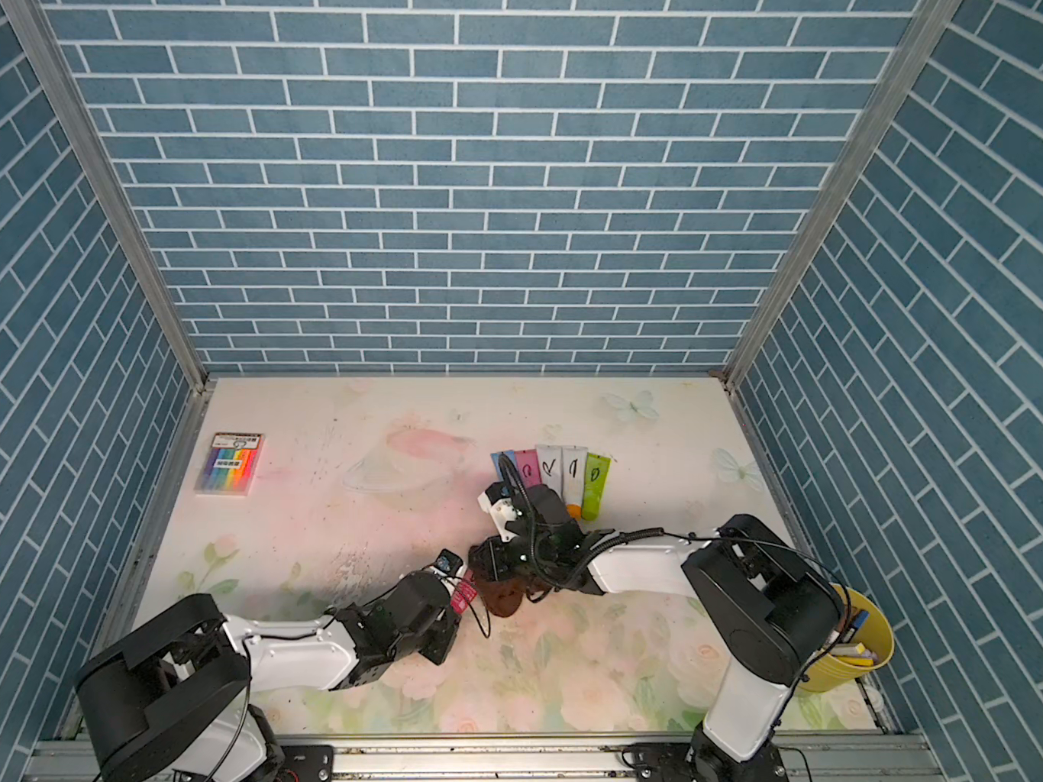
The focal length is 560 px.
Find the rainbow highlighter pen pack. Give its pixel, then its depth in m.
(230, 461), 1.069 m
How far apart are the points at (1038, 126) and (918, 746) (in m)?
0.807
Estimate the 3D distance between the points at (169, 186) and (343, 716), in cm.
88.4
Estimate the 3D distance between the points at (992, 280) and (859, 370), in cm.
24.1
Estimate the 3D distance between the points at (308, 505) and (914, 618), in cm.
95.9
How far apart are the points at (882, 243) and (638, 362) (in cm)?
48.2
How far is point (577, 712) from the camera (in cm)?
81.3
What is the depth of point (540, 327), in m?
1.169
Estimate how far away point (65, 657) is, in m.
0.844
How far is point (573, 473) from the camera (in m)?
1.053
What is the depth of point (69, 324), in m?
0.847
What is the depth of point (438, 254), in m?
1.037
